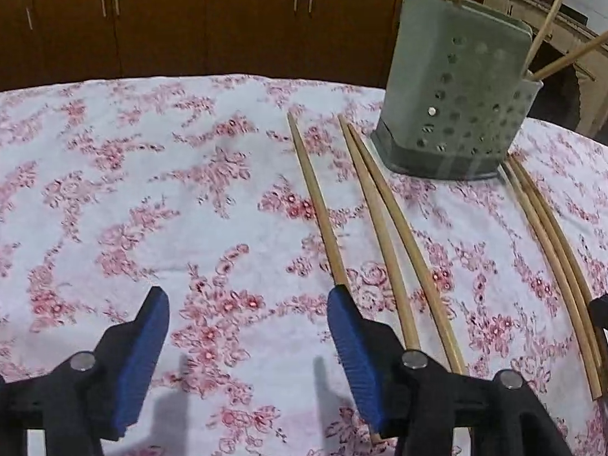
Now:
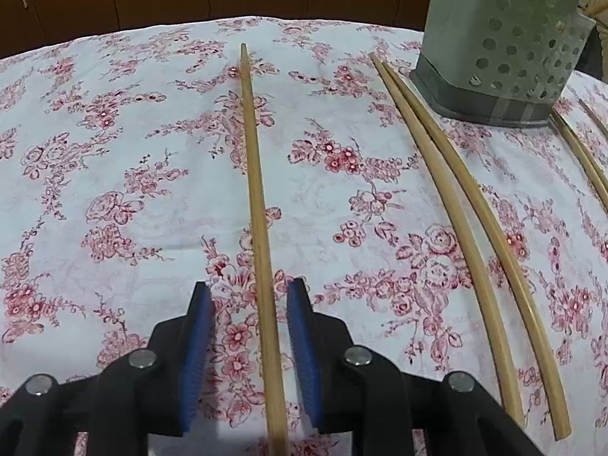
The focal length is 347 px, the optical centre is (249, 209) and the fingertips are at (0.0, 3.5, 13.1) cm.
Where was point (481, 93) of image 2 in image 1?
[427, 152]
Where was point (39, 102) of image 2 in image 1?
[55, 140]
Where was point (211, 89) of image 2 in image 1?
[201, 144]
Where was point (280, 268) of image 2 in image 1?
[244, 289]
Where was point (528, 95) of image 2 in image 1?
[472, 153]
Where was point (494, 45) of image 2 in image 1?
[438, 112]
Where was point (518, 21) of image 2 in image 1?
[461, 91]
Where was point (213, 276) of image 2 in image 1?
[195, 292]
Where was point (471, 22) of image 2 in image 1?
[418, 94]
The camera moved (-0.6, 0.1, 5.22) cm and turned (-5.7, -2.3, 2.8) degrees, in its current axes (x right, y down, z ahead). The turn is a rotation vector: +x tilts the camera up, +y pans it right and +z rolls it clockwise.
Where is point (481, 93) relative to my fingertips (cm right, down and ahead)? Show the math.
Match in image 1: (427, 152)
Lens distortion: too large to triangulate
Estimated depth ≈ 18.5 cm
Right of the camera ≈ 15.5 cm
Down from the camera ≈ -7.8 cm
From the fingertips = (right, down, depth) - fingertips = (15.5, -7.8, 18.5) - (0.0, 3.5, 13.1) = (15.5, -11.3, 5.4) cm
Is that point where the fingertips would close? no
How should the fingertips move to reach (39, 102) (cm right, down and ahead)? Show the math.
Match in image 1: (55, 140)
Lens distortion: too large to triangulate
Estimated depth ≈ 23.1 cm
Right of the camera ≈ -16.9 cm
Down from the camera ≈ -8.5 cm
From the fingertips = (right, down, depth) - fingertips = (-16.9, -8.5, 23.1) - (0.0, 3.5, 13.1) = (-16.9, -12.0, 10.0) cm
Is that point where the fingertips would close? no
